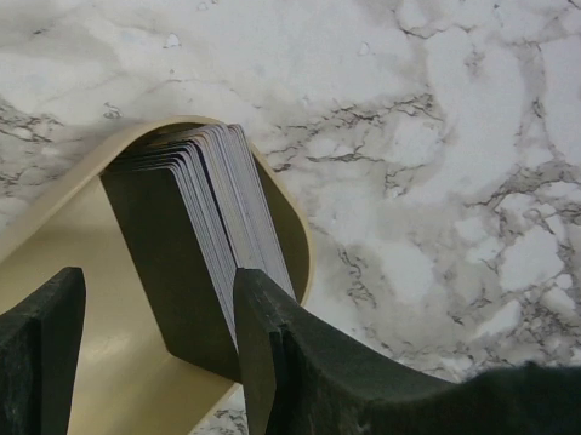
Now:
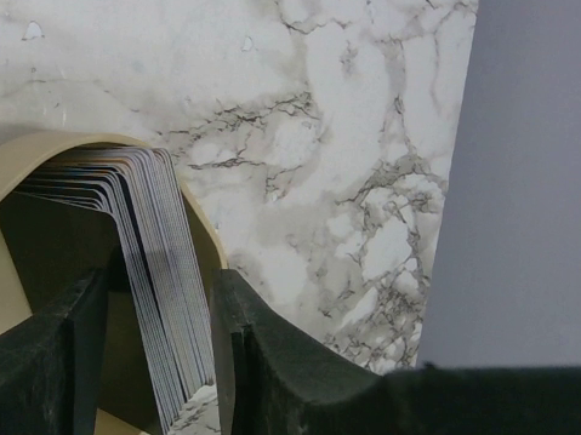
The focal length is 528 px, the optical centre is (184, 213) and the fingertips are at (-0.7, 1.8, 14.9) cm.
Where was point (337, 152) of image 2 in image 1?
[465, 153]
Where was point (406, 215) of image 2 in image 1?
[555, 225]
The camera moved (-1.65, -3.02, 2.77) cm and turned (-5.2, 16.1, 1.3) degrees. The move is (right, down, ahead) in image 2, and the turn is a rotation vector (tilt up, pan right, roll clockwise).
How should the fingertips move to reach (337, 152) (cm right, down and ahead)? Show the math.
Match in image 1: (465, 153)
Lens distortion: small
Corrected for the turn = (465, 153) rotated by (5.2, -16.1, -1.3) degrees = (296, 108)
Parallax in y = 108 − 152 = -44 px
Pixels from centre = 108 − 213 = -105 px
Depth = (focal length × move down − pixels from centre × move ahead) / parallax = (528 × (-3.02) − (-105) × 2.77) / (-44) = (-1594.56 − (-290.85)) / (-44) = -1303.71 / (-44) = 29.6 cm
Right of the camera = (x − centre x) × depth / focal length = (337 − 184) × 29.6 / 528 = 8.6 cm
Down from the camera = (y − centre y) × depth / focal length = (152 − 213) × 29.6 / 528 = -3.4 cm
From the fingertips = (right, down, depth) − fingertips = (8.6, -3.4, 29.6) − (-0.7, 1.8, 14.9) = (9.3, -5.2, 14.7) cm
If I closed now, would that point be between the fingertips? no
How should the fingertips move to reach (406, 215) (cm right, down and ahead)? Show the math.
Match in image 1: (555, 225)
Lens distortion: small
Corrected for the turn = (555, 225) rotated by (5.2, -16.1, -1.3) degrees = (366, 173)
Parallax in y = 173 − 215 = -42 px
Pixels from centre = 173 − 213 = -40 px
Depth = (focal length × move down − pixels from centre × move ahead) / parallax = (528 × (-3.02) − (-40) × 2.77) / (-42) = (-1594.56 − (-110.8)) / (-42) = -1483.76 / (-42) = 35.3 cm
Right of the camera = (x − centre x) × depth / focal length = (406 − 184) × 35.3 / 528 = 14.8 cm
Down from the camera = (y − centre y) × depth / focal length = (215 − 213) × 35.3 / 528 = 0.1 cm
From the fingertips = (right, down, depth) − fingertips = (14.8, 0.1, 35.3) − (-0.7, 1.8, 14.9) = (15.5, -1.7, 20.4) cm
If I closed now, would that point be between the fingertips? no
